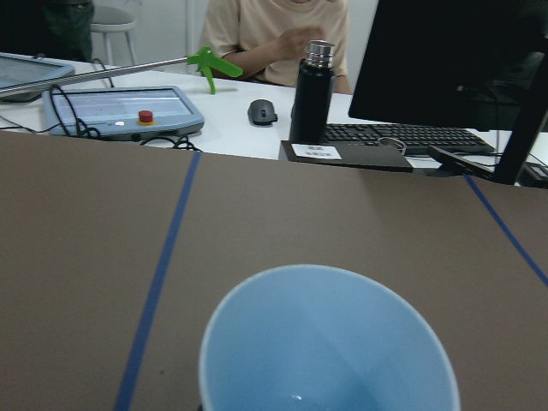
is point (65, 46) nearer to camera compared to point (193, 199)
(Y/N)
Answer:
N
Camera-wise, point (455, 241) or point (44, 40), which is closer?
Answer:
point (455, 241)
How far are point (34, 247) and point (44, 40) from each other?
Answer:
47 inches
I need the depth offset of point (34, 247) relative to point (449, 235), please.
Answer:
-4 inches
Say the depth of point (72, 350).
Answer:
11 inches
